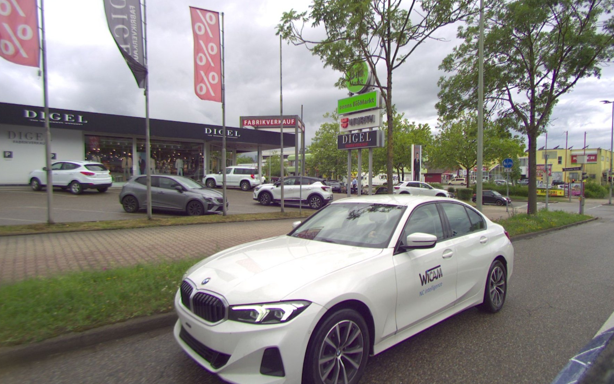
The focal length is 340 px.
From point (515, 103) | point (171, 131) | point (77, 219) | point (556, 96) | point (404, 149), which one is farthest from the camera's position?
point (404, 149)

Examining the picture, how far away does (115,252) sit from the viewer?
22.0 feet

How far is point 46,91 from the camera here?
28.3ft

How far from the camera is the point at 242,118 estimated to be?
27292mm

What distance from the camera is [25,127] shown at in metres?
19.6

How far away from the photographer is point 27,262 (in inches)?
228

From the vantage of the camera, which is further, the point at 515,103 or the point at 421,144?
the point at 421,144

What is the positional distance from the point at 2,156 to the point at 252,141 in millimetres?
15099

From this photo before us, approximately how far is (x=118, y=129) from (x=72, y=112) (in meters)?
2.45

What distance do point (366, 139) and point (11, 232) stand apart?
15.1 m

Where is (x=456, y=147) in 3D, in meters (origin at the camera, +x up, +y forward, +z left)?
(5.95, 47.13, -20.57)

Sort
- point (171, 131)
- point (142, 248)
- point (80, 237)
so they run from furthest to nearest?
point (171, 131) > point (80, 237) > point (142, 248)

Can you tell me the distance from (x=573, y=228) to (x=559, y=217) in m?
1.72

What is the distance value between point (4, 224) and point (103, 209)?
363 centimetres

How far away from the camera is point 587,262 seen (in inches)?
284

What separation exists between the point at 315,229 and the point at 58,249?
18.5 ft

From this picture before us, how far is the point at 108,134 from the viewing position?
2237 centimetres

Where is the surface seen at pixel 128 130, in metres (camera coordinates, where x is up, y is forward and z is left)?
(3.71, 21.62, 11.24)

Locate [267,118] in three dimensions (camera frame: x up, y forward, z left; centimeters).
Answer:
(561, 2713, 312)

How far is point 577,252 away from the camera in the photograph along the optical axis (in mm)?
8503

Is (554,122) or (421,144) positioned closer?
(554,122)

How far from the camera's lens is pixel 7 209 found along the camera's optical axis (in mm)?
12009

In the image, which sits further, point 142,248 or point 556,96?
point 556,96
